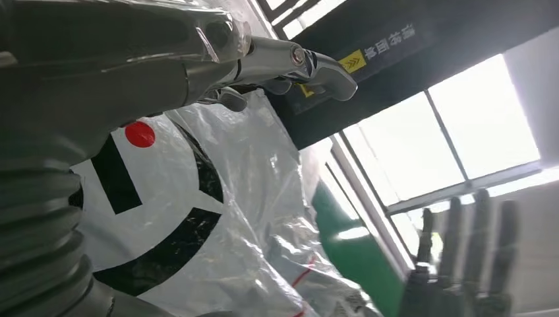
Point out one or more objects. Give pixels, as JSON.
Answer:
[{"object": "logo", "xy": [165, 199]}]

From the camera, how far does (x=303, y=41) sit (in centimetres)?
30.0

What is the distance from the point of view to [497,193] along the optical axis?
110.4cm

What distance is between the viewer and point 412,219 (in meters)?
1.264
